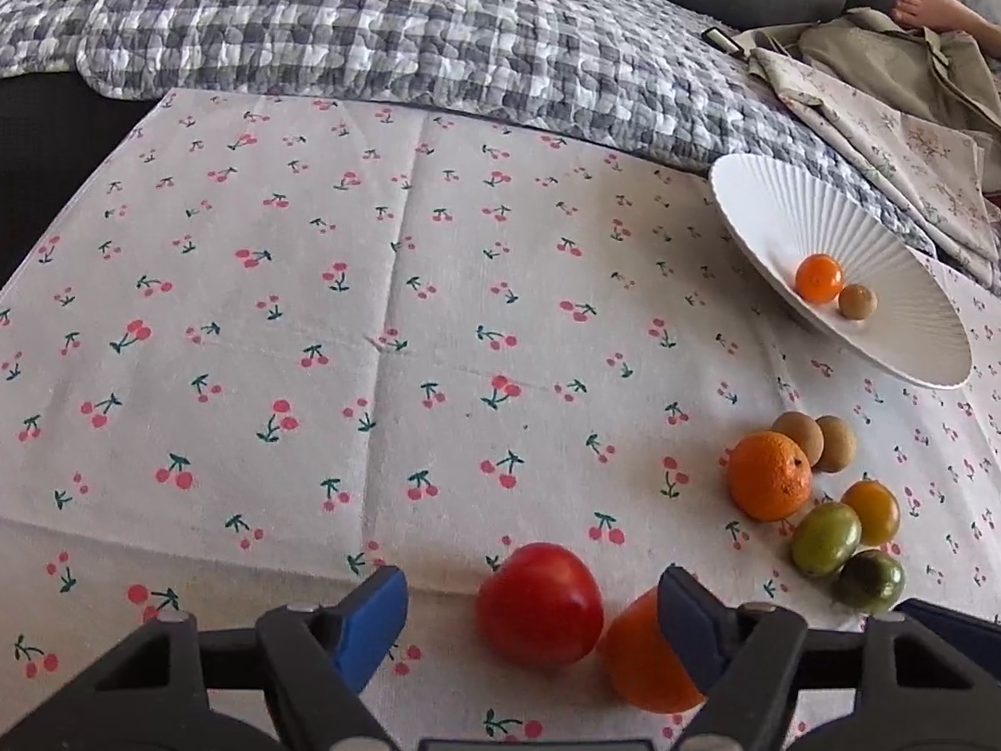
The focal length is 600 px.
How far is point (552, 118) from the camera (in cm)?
36.6
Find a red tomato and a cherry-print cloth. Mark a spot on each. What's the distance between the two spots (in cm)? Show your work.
Red tomato: at (541, 605), depth ≈ 16.3 cm
Cherry-print cloth: at (383, 349), depth ≈ 23.4 cm
Gap across the image ≈ 10.4 cm
Depth gap = 23.4 - 16.3 = 7.1 cm
Total distance = sqrt(gap across the image^2 + depth gap^2) = sqrt(10.4^2 + 7.1^2) = 12.6 cm
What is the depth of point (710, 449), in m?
0.255
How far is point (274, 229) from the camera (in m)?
0.255
